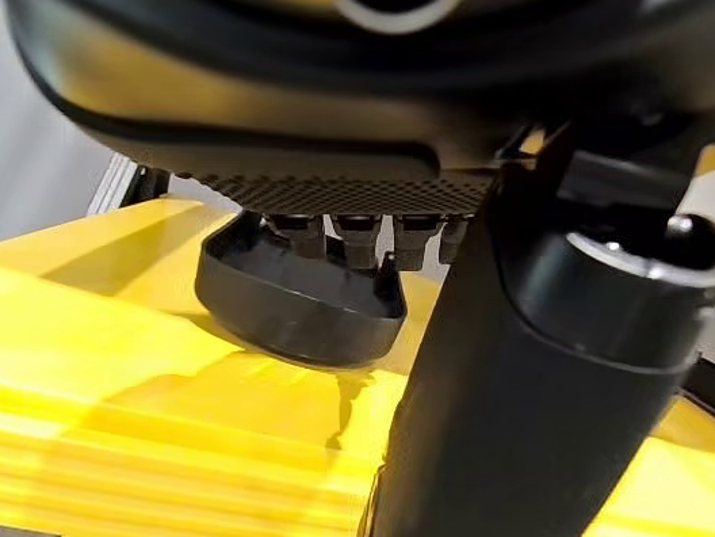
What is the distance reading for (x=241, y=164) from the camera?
7.6 centimetres

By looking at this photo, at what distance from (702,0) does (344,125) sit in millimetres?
45

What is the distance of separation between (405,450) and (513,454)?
0.025 metres

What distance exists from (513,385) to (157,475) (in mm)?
130

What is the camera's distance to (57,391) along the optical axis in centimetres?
14.1

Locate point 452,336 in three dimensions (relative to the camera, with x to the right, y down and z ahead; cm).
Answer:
(1.8, 1.3, 7.7)

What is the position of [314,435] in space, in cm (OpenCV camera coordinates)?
(-1.5, 6.0, 14.6)

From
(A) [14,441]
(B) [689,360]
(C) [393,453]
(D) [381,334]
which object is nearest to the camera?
(B) [689,360]

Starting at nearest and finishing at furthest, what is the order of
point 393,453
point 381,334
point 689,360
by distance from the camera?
point 689,360
point 393,453
point 381,334

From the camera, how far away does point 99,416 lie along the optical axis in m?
0.141

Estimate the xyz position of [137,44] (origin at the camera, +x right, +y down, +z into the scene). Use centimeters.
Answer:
(-2.6, -2.7, 5.4)

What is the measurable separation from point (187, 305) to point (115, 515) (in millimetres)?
94

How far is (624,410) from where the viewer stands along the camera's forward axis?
6.0 centimetres

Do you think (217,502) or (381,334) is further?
(381,334)

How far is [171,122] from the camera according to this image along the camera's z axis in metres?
0.066

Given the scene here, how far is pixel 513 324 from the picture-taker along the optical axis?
66 millimetres

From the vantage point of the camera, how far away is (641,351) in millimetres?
58

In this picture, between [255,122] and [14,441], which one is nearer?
[255,122]

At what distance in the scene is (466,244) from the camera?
0.073 meters

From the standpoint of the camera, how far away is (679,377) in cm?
6.0

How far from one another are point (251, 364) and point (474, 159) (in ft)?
0.462

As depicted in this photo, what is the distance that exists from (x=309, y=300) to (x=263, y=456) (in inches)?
2.72
